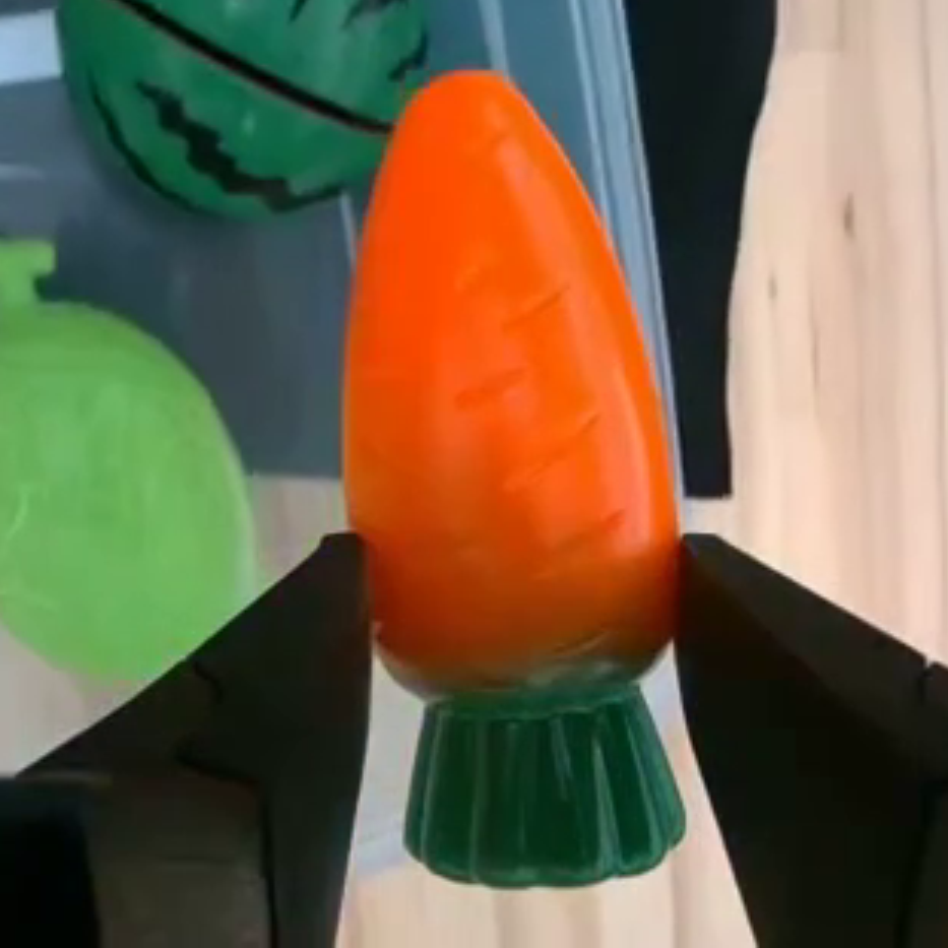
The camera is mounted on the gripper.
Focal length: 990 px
Length of the straight line joining the green oblong toy at (92, 474) and the orange toy carrot at (510, 507) in millimetres? No need to be exact. Number only. -> 92
Which one is deeper in the image, the orange toy carrot at (510, 507) or the green oblong toy at (92, 474)? -> green oblong toy
Jaw opening for the orange toy carrot at (510, 507) in millimetres? No need to be exact. Number only. -> 33
how long is the orange toy carrot at (510, 507) actually, not in the image
Give it in millimetres. No need to be exact. Number only. -> 84
